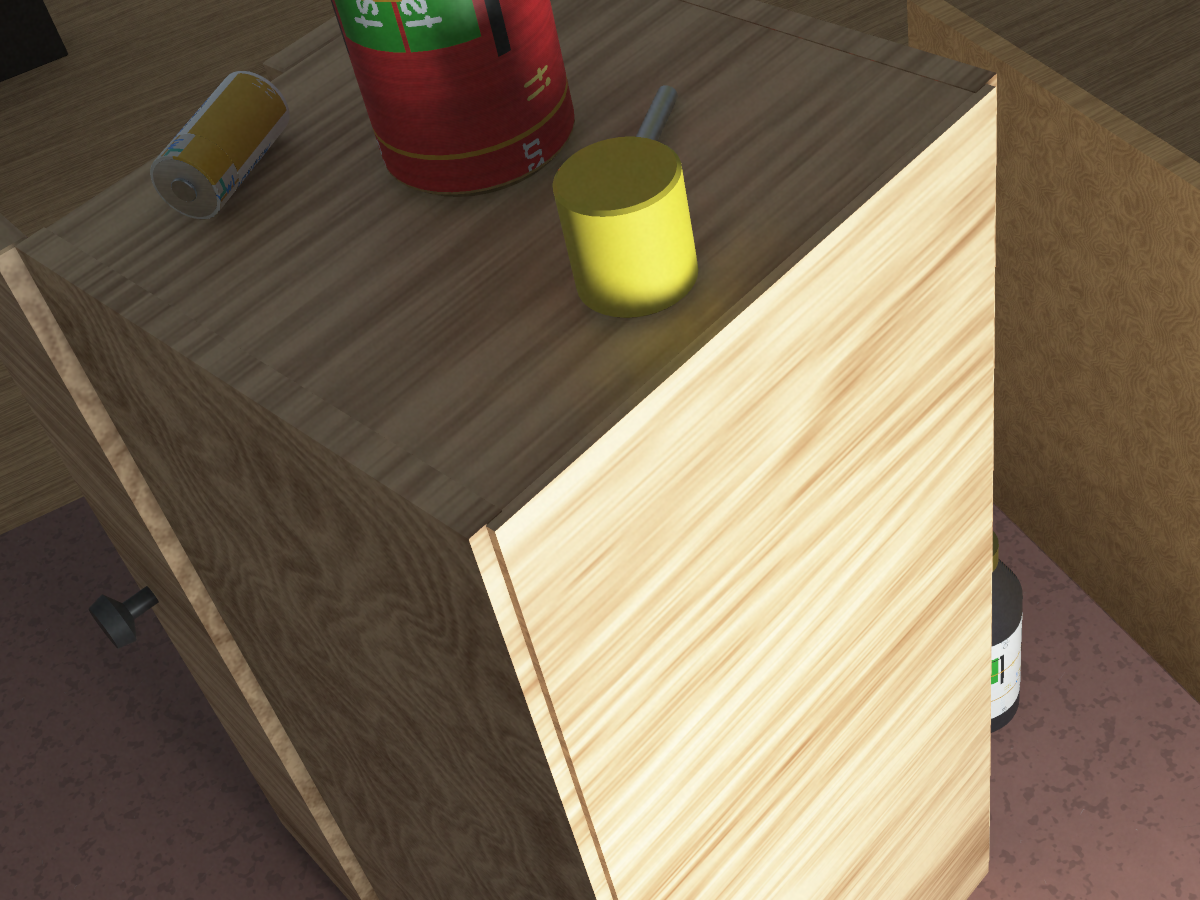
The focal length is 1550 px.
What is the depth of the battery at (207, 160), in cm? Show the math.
True size ≈ 5.5 cm
Opposite edges: (169, 205), (273, 85)
Size in the image = √((273 - 169)² + (205 - 85)²) = 159 px
Distance = focal length · true size / size in the image = 1550 · 5.5 / 159 = 53.6 cm
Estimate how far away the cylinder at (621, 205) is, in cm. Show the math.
True size ≈ 5.1 cm
Opposite edges: (610, 139), (640, 316)
Size in the image = √((640 - 610)² + (316 - 139)²) = 180 px
Distance = focal length · true size / size in the image = 1550 · 5.1 / 180 = 43.9 cm
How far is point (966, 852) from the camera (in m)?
0.80
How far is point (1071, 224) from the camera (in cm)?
121.2
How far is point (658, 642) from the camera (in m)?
0.48
